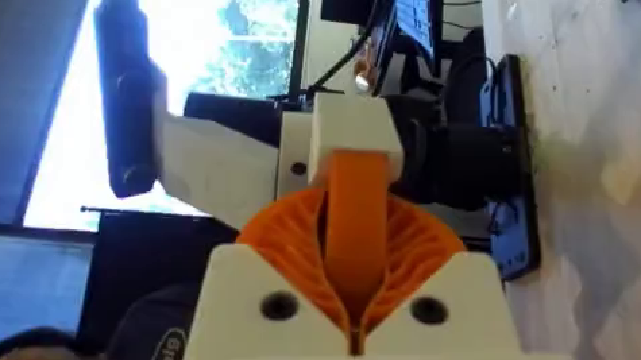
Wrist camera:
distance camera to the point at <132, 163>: 0.30 m.
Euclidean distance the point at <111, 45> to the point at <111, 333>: 1.07 m.
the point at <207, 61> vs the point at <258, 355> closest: The point at <258, 355>.
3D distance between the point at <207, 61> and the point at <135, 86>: 2.59 m.
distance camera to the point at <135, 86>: 0.29 m.
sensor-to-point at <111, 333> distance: 1.18 m.
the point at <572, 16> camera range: 0.34 m.
